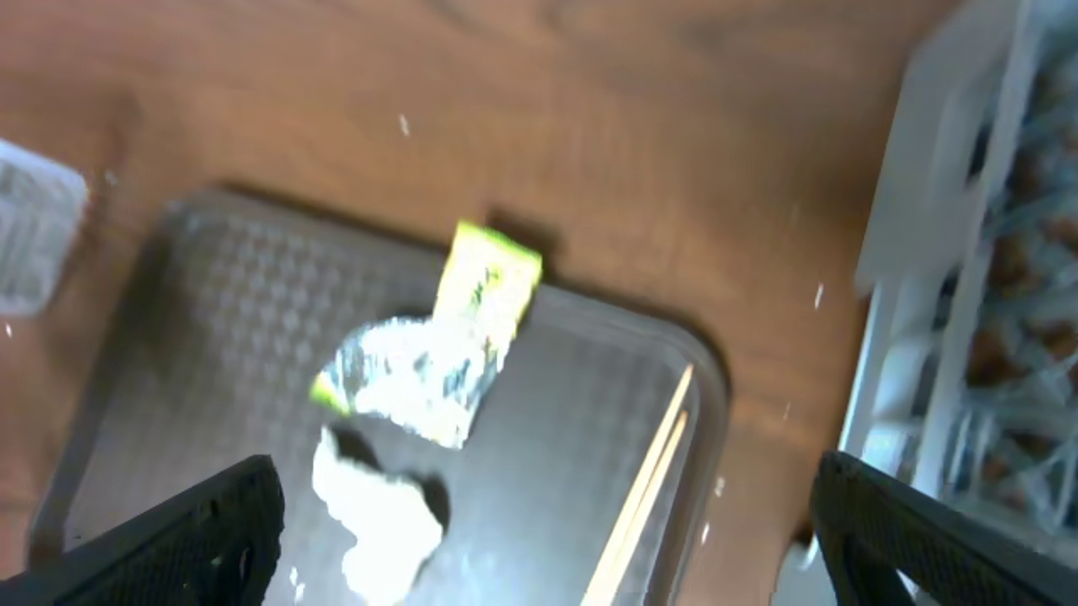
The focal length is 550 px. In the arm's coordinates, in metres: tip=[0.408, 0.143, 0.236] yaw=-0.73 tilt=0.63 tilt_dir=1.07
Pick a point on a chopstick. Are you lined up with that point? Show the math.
Chopstick: at (645, 487)
Spot straight below the gripper: (601, 433)
Error right in the image: about 0.026 m
Error up in the image: about -0.030 m
Image right, in the arm's axes = (cos(yaw), sin(yaw)) = (cos(-0.73), sin(-0.73)) = (0.745, -0.667)
Image up, in the arm's axes = (-sin(yaw), cos(yaw)) = (0.667, 0.745)
Move = error right * image right + error up * image up = 0.026 * (0.745, -0.667) + (-0.030) * (0.667, 0.745) = (-0.001, -0.040) m
Goal = tip + move = (0.408, 0.143) + (-0.001, -0.040) = (0.407, 0.103) m
Length of the move = sqrt((-0.001)^2 + (-0.040)^2) = 0.040 m
Lined up (within 0.02 m)? 0.040 >= 0.02, so no
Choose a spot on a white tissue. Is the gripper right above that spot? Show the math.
White tissue: at (376, 504)
Spot straight below the gripper: (601, 433)
Error right in the image: about -0.134 m
Error up in the image: about -0.044 m
Image right, in the arm's axes = (cos(yaw), sin(yaw)) = (cos(-0.73), sin(-0.73)) = (0.745, -0.667)
Image up, in the arm's axes = (-sin(yaw), cos(yaw)) = (0.667, 0.745)
Move = error right * image right + error up * image up = -0.134 * (0.745, -0.667) + (-0.044) * (0.667, 0.745) = (-0.129, 0.057) m
Goal = tip + move = (0.408, 0.143) + (-0.129, 0.057) = (0.279, 0.200) m
Length of the move = sqrt((-0.129)^2 + 0.057^2) = 0.141 m
Lined up (within 0.02 m)? 0.141 >= 0.02, so no
